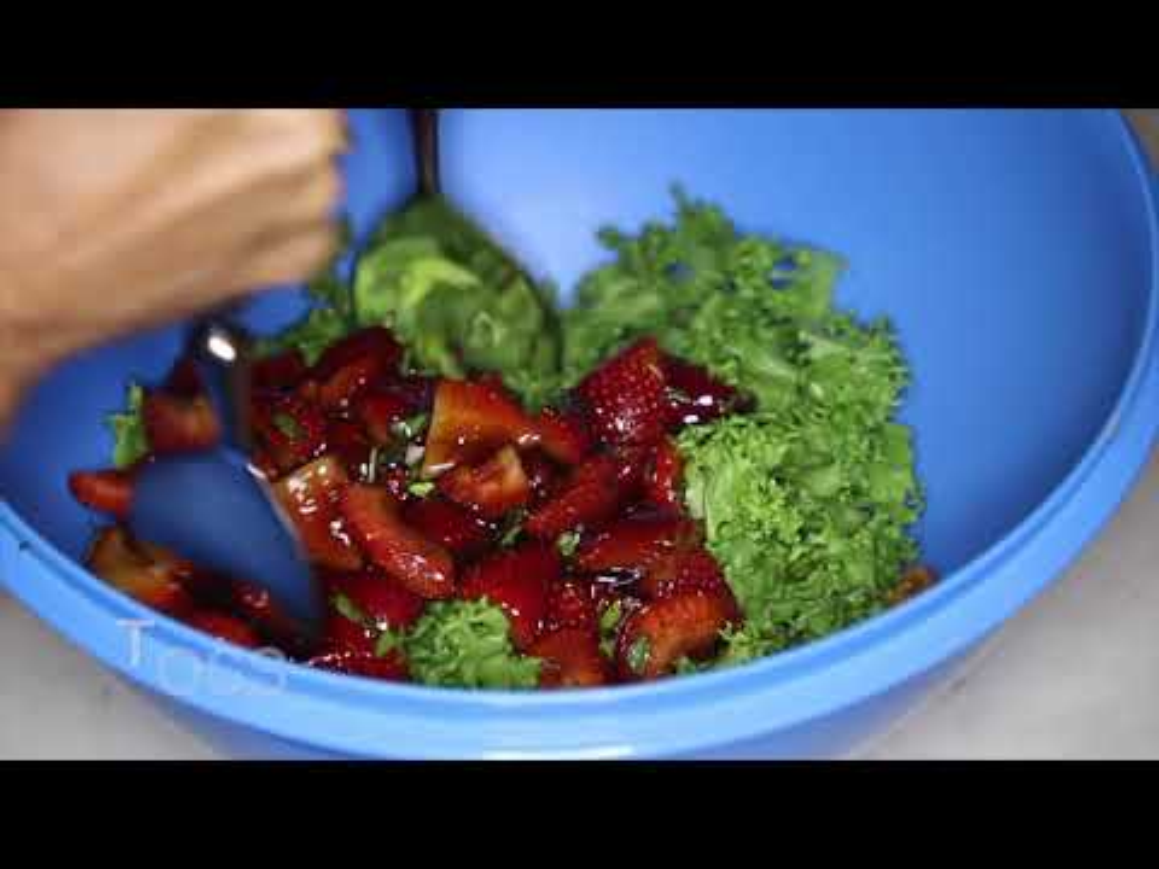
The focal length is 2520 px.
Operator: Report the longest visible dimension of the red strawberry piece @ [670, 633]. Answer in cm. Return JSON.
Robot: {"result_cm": 4.1}
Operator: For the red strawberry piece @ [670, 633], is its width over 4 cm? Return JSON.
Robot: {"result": false}
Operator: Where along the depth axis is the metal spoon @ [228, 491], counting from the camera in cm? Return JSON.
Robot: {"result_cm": 77.8}
